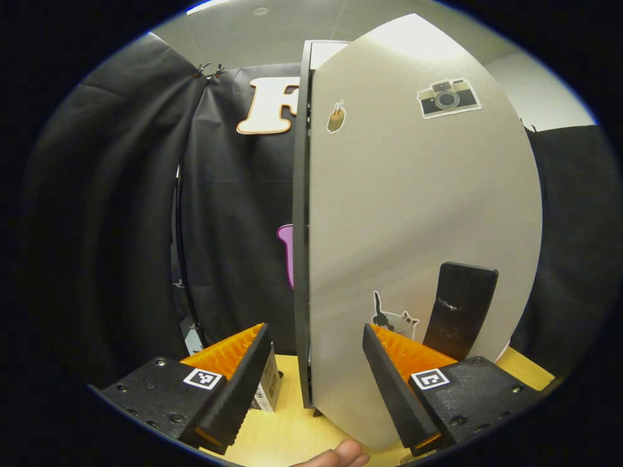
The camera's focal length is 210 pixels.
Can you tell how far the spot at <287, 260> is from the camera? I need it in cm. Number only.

63.7

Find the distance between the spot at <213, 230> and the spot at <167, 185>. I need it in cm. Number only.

22.7

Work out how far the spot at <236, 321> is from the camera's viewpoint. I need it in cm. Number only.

65.2

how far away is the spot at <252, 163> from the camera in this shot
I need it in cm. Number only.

59.8

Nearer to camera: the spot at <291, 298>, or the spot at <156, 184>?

spot at <156, 184>

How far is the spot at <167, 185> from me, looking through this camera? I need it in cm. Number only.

50.7

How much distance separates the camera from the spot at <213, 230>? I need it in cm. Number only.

61.3

